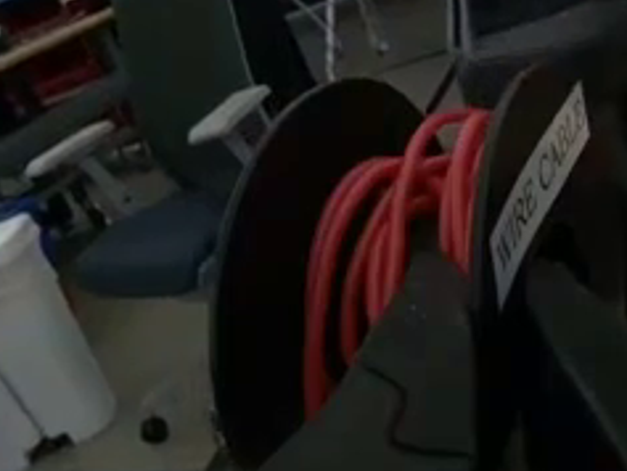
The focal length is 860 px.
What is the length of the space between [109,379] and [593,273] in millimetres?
2834

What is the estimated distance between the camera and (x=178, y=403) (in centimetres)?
251.2

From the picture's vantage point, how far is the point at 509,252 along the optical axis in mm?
105

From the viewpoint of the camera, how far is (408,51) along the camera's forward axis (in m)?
4.847

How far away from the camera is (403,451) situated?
6.2cm

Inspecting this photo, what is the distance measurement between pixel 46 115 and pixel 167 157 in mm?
1755

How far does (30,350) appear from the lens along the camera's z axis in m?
2.484

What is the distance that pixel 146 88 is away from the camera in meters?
2.266

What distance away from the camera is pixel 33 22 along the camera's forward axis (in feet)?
16.379

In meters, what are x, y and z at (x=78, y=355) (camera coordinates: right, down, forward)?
(-0.654, 0.333, 2.582)

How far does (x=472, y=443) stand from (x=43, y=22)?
5133 millimetres

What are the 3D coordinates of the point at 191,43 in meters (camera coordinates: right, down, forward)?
(-0.297, -0.480, 2.154)

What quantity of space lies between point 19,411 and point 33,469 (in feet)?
0.563

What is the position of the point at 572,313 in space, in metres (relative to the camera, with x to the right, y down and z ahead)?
(0.026, 0.008, 0.085)

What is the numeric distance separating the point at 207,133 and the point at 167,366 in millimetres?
1090

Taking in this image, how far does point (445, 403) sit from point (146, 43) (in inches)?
89.97

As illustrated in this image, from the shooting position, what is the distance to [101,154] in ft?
8.186

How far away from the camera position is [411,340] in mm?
81
